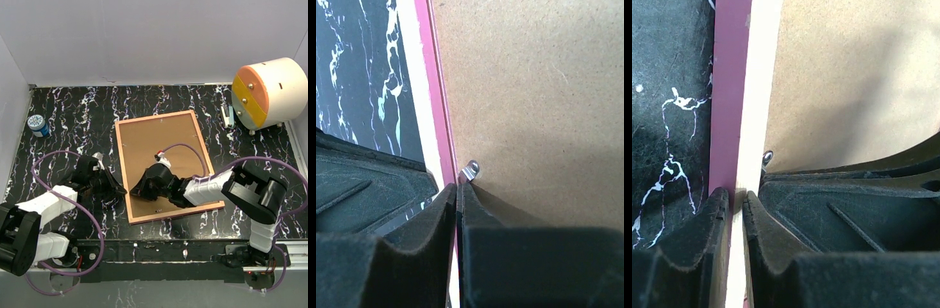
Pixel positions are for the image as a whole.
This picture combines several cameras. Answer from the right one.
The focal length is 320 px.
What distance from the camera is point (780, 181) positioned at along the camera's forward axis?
0.529 feet

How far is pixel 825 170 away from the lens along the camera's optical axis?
0.575ft

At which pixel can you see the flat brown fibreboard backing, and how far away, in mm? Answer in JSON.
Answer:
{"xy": [875, 64], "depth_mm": 219}

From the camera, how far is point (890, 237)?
15.8 cm

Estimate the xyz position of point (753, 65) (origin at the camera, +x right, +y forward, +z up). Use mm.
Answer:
(-12, 119, 33)

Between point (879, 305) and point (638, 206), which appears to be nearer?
point (879, 305)

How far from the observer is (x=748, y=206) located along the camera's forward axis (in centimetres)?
11.5

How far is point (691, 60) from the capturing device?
0.387ft

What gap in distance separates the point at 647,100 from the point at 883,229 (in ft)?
0.40

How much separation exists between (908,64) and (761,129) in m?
0.17

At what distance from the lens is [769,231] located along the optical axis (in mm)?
91

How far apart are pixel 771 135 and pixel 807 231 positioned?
0.05 meters

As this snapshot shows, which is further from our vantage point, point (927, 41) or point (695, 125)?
point (927, 41)

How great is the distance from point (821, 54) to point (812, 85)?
16 millimetres

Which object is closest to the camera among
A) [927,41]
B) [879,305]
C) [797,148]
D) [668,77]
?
[879,305]

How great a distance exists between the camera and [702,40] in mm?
118

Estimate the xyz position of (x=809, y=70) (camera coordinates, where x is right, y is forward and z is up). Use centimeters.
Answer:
(1.1, 16.8, 4.3)

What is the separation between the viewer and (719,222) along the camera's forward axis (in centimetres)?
9.9
